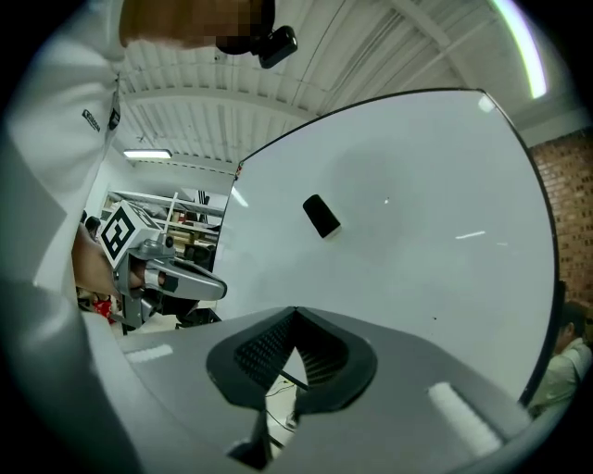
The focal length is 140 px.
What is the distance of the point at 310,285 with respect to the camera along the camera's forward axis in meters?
0.326

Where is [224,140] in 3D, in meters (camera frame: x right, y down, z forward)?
(-1.724, -2.295, 2.716)

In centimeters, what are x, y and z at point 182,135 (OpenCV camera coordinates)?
(-284.2, -249.9, 240.5)

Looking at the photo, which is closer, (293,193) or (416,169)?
(416,169)

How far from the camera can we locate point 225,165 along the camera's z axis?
138.26 inches

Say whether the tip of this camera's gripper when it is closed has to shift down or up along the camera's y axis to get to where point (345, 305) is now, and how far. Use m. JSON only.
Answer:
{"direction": "down", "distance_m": 0.093}

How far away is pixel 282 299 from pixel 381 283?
0.821 feet

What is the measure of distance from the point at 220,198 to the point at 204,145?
1.616 meters

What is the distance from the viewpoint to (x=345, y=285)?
0.281m

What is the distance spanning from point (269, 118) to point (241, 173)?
2.332 m

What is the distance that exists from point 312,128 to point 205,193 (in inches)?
184.00

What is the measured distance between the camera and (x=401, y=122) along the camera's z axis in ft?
0.922

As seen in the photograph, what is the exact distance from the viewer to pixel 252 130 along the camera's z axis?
2478mm

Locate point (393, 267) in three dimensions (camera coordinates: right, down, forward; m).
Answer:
(0.185, 0.059, 0.237)

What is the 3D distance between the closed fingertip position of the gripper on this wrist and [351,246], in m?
0.229

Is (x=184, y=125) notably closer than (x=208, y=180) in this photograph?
Yes

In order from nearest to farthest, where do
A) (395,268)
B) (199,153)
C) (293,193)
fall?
(395,268)
(293,193)
(199,153)

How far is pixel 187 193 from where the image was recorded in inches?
144.52

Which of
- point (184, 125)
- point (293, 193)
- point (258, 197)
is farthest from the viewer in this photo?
point (184, 125)

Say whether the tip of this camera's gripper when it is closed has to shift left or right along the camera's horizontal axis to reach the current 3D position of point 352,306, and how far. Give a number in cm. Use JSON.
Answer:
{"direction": "right", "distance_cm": 12.0}

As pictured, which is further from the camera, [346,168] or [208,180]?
[208,180]

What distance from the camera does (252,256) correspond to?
0.483 m

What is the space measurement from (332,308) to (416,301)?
0.556 ft

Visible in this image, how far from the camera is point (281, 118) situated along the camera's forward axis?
6.854 feet

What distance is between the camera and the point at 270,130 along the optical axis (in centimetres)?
244.0

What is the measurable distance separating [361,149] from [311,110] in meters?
2.539

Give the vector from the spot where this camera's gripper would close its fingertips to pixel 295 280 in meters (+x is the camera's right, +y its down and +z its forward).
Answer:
(0.001, 0.062, 0.248)
